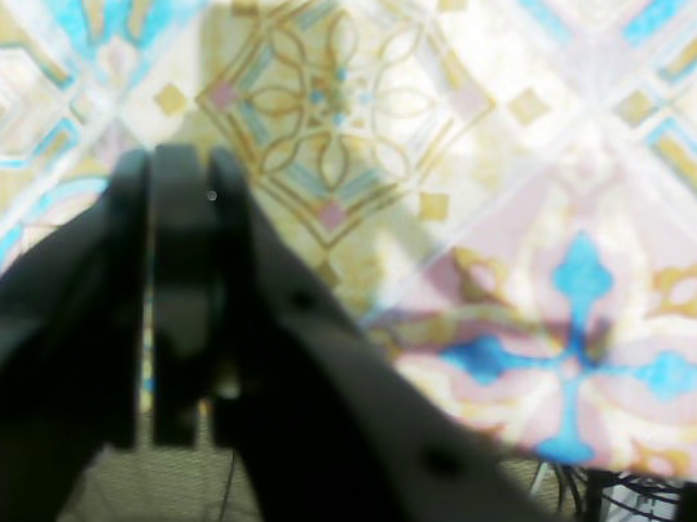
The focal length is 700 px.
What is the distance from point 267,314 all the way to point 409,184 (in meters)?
0.114

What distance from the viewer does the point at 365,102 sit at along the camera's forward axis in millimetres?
191

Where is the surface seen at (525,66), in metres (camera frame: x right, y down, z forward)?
(0.042, -0.048, 0.188)

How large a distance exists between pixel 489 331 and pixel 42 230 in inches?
5.09

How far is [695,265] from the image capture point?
0.191 metres

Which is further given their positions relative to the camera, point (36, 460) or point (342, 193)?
point (342, 193)

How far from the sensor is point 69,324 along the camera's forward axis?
0.257 ft

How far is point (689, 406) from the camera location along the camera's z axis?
194mm

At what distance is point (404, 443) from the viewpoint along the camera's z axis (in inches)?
2.77

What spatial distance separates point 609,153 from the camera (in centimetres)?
18.9

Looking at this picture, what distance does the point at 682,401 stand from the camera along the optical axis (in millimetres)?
193

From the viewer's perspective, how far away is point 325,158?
19.3 centimetres

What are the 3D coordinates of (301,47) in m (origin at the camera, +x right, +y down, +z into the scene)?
(-0.013, -0.058, 0.190)

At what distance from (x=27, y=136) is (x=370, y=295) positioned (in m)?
0.111

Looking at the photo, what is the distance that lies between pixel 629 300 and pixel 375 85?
8.1 cm

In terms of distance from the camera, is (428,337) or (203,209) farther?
(428,337)

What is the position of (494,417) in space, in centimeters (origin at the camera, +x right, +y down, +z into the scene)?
(3.6, 4.0, 19.7)

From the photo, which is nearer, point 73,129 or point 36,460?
point 36,460

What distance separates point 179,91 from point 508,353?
11.2 centimetres

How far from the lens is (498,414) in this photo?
19.7cm

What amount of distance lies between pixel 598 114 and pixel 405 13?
0.173ft
